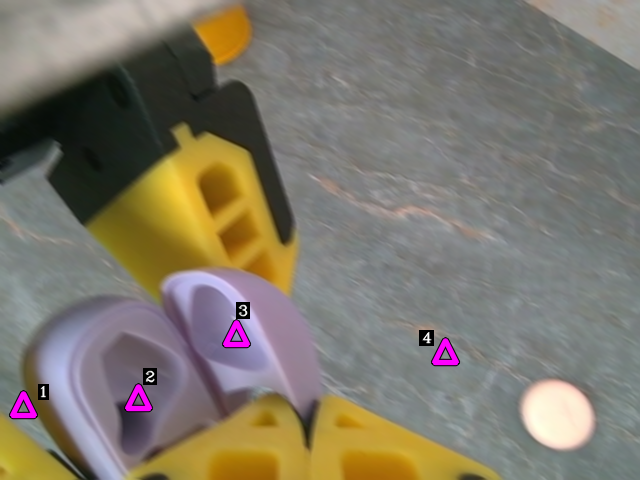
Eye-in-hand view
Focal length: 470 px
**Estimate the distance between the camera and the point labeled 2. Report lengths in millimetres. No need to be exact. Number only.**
82

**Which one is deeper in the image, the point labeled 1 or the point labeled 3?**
point labeled 1

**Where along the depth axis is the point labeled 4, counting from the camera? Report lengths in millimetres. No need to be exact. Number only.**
392

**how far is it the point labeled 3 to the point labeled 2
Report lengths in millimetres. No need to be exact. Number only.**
20

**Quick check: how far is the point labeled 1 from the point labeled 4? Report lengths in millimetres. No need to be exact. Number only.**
374

